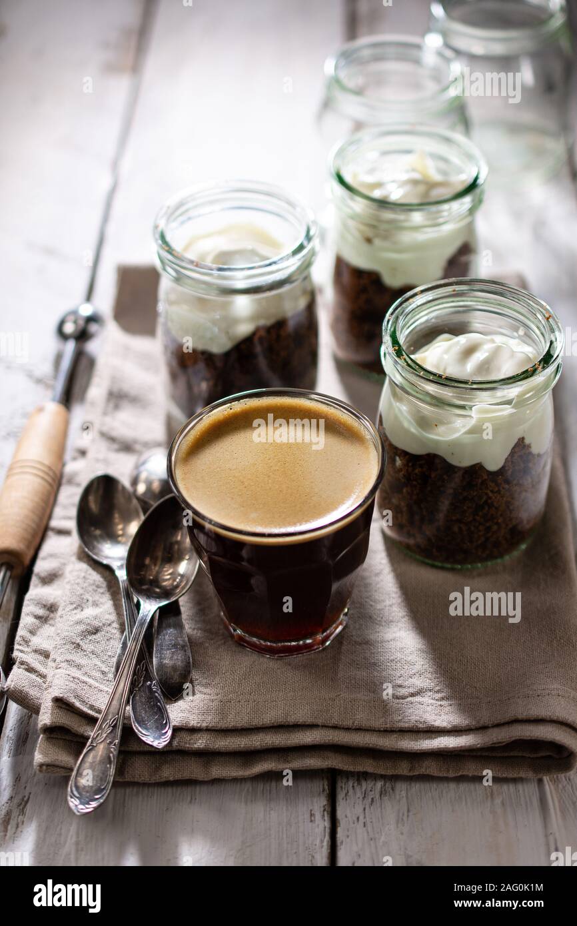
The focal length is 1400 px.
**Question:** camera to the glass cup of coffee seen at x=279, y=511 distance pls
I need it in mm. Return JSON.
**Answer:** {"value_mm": 456}

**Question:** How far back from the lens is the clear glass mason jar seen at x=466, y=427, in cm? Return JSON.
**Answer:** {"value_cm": 46.9}

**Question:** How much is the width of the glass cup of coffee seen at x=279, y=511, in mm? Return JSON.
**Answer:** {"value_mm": 63}

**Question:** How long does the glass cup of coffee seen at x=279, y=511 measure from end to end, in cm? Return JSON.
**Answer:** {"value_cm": 8.9}

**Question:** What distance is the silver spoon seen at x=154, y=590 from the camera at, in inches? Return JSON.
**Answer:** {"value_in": 19.4}

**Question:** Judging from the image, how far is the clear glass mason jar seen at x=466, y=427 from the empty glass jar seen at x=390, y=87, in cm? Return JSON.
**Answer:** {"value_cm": 27.4}

